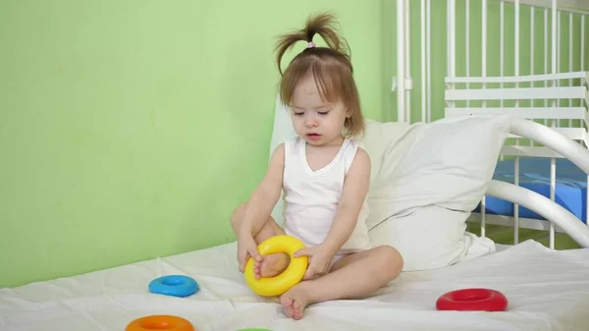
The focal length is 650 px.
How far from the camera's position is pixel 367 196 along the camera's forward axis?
1.69 meters

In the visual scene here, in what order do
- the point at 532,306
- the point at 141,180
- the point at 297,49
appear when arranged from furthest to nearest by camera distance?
1. the point at 297,49
2. the point at 141,180
3. the point at 532,306

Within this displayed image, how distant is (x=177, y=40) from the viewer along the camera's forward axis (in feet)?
5.74

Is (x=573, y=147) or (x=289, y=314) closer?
(x=289, y=314)

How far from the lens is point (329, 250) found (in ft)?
4.37

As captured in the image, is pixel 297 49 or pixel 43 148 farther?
pixel 297 49

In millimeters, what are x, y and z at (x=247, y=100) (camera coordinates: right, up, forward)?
(-139, 193, 1938)

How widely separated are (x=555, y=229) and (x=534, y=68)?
1401mm

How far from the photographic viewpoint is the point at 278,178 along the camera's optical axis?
1.50 metres

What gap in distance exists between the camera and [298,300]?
1.20m

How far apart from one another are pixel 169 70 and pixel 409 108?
3.01ft

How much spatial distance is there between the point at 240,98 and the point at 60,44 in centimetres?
56

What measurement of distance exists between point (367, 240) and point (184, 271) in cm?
44

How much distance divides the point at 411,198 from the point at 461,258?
7.6 inches

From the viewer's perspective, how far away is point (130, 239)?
170 centimetres

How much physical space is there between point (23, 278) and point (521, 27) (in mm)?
2398

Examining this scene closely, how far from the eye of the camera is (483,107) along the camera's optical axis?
6.42 ft

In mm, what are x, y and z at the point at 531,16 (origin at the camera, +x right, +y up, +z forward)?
(950, 598, 2604)

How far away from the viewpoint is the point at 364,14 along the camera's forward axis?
2.25m

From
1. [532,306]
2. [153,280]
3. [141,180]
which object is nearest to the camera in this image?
[532,306]

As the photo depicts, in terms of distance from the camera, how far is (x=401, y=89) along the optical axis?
2205 mm

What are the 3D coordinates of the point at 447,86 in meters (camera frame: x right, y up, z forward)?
(0.49, 0.25, 2.09)

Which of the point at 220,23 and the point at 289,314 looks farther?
the point at 220,23
